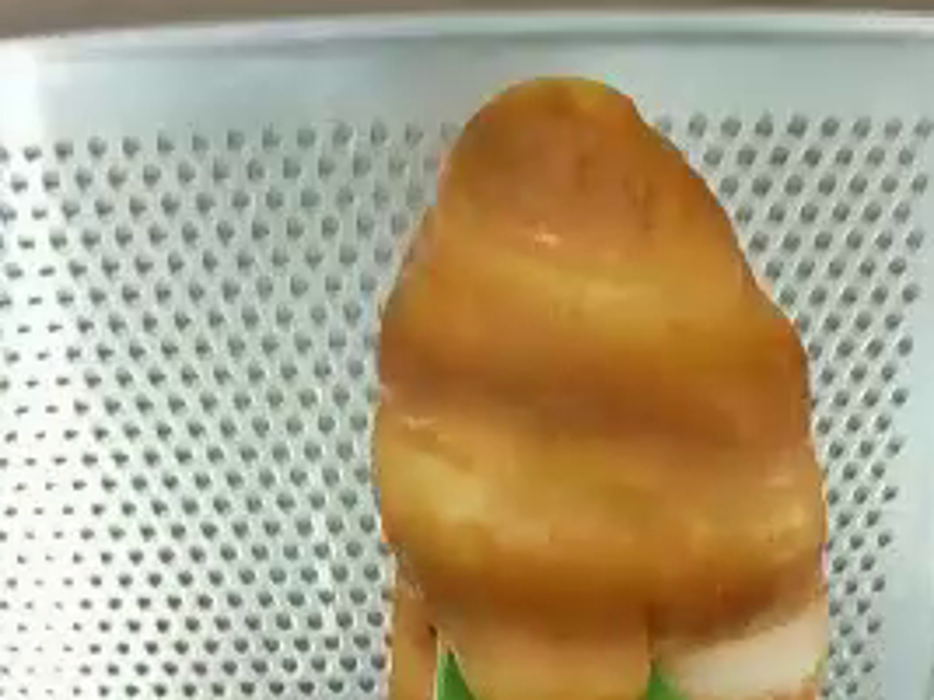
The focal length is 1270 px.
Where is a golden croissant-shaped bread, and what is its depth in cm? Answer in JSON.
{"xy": [599, 477], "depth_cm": 12.2}
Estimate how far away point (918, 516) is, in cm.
33.5
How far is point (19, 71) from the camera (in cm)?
27.0
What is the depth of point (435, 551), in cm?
12.4
